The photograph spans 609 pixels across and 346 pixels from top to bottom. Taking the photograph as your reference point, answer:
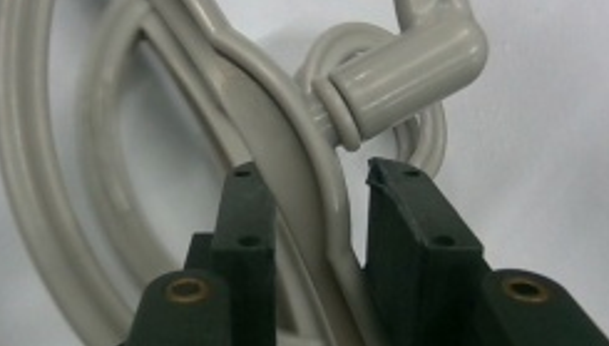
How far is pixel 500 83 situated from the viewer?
27.1 centimetres

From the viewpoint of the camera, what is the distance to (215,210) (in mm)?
181

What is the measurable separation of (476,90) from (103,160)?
0.599 feet

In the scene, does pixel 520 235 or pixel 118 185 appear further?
pixel 520 235

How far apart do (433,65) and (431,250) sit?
4.8 centimetres

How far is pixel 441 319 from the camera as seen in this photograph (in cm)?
8.0

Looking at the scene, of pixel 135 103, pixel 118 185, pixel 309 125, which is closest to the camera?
pixel 309 125

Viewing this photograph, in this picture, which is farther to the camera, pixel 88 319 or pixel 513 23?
pixel 513 23

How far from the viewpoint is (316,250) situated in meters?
0.11

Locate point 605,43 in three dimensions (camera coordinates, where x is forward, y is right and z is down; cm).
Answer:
(32.7, 17.8, -7.7)

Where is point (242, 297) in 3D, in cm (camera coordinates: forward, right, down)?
(7.7, -0.9, 1.8)

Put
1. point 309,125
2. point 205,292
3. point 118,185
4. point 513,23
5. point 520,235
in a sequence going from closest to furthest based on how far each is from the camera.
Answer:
point 205,292
point 309,125
point 118,185
point 520,235
point 513,23

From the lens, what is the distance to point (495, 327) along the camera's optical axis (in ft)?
0.22

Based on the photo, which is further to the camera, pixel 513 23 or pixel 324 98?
pixel 513 23

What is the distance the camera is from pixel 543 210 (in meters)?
0.26

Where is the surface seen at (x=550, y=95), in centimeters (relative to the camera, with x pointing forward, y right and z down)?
(28.7, 12.8, -4.0)

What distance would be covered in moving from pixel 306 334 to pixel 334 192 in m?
0.04

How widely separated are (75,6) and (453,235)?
6.06 inches

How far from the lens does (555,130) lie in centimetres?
28.0

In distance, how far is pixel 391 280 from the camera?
9.0cm

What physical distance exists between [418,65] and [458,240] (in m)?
0.04

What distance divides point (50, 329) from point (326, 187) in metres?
0.10

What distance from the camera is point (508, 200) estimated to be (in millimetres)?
249
